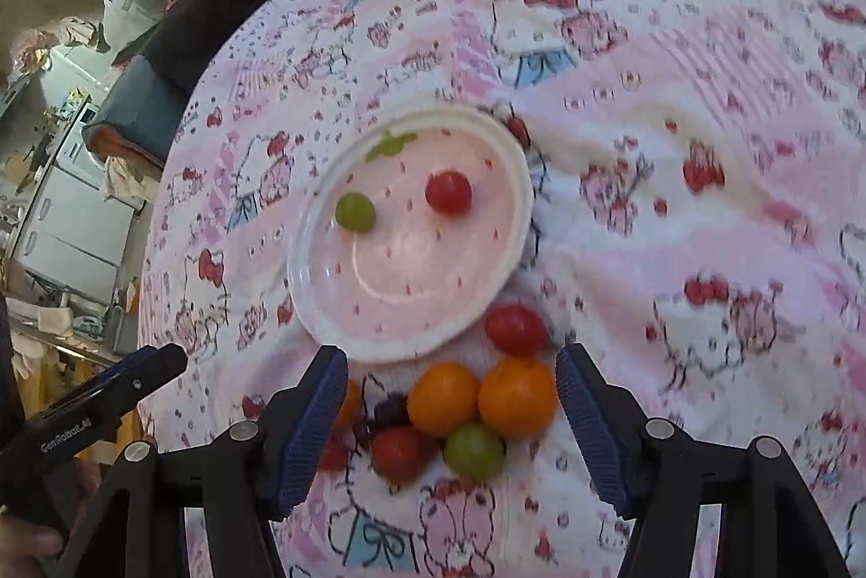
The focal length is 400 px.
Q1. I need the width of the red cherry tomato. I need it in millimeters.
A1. roughly 33 mm

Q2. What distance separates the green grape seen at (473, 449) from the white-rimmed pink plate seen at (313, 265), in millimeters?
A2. roughly 197 mm

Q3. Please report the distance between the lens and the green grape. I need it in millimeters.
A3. roughly 181 mm

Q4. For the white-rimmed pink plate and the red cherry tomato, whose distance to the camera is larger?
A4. the white-rimmed pink plate

